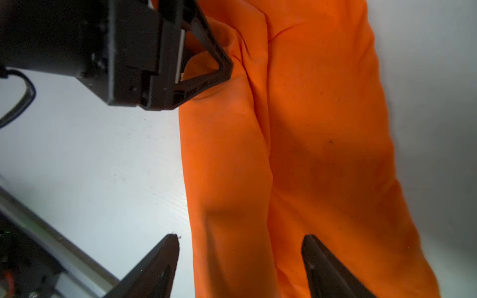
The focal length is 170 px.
Determine if the end effector, advanced 7.7 inches along its pointing direction, would still be short of the fabric near 287,148. True or false?
Answer:
false
Right or left: which way to slide the gripper toward the fabric near 287,148?
Answer:
right
